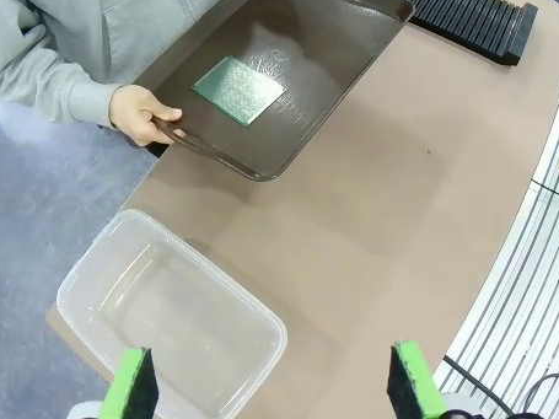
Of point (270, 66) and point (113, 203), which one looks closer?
point (270, 66)

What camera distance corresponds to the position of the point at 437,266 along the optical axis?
672mm

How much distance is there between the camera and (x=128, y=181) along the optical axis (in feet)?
5.828

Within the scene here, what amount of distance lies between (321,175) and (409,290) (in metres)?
0.241

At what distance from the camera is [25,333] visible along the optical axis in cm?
158.2

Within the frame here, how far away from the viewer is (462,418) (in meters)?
0.096

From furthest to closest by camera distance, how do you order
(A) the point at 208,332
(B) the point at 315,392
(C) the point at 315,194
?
(C) the point at 315,194
(A) the point at 208,332
(B) the point at 315,392

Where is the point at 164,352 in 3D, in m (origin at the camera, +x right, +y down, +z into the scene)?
(-0.186, 0.230, 0.674)

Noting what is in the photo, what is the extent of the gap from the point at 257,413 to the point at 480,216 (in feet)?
1.575

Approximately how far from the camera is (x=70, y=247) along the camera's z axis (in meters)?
1.699

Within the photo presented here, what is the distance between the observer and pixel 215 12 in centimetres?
68.0

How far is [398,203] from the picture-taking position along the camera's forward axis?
71.4cm

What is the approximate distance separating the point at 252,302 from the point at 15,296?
1548mm

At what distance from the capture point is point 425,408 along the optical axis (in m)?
0.104

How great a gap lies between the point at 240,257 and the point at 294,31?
14.62 inches

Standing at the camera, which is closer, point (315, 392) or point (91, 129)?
point (315, 392)

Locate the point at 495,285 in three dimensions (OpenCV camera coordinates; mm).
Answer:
(416, 145, 775)
